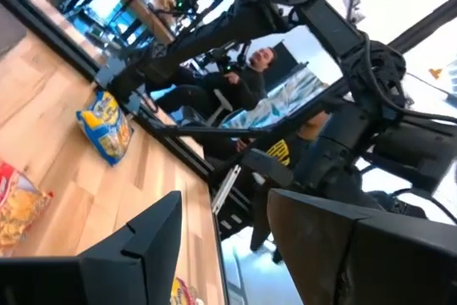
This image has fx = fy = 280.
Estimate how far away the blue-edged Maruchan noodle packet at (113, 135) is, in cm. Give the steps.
Actual size ~ 10.7 cm
Edge pixels: (91, 104), (125, 152)
Apparent size = sqrt((125 - 91)**2 + (152 - 104)**2) = 59 px
Depth = focal length * actual size / apparent size = 280 * 10.7 / 59 = 50.8 cm
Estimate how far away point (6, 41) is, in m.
0.377
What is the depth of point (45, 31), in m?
0.561
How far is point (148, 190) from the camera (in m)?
0.565
